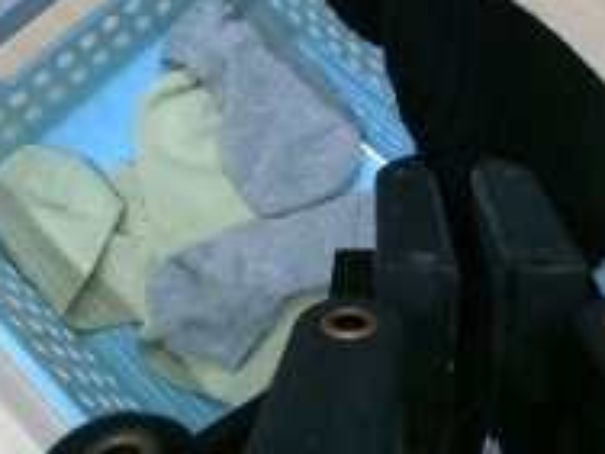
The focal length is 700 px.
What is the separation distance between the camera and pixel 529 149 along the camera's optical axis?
4.15 inches

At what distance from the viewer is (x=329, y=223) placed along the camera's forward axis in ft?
1.164

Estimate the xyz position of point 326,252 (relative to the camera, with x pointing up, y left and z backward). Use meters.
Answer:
(-0.012, -0.013, -0.345)

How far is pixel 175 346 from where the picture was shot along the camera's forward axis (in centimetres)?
34.6

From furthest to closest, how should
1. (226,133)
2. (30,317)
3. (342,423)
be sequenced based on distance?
1. (226,133)
2. (30,317)
3. (342,423)

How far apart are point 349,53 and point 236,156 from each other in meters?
0.080

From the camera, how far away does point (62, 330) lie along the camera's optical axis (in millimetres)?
340

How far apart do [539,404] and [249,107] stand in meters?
0.312

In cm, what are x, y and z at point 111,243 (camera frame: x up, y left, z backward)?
(-0.7, 9.4, -36.4)

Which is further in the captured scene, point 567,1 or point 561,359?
point 567,1

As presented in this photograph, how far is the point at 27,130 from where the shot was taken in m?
0.382

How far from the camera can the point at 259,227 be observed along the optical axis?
355mm

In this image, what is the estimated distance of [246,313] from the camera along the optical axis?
1.090ft

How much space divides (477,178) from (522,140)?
0.014m

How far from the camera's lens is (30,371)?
275 mm

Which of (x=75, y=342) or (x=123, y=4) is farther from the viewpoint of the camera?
(x=123, y=4)

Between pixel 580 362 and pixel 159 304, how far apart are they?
0.283m
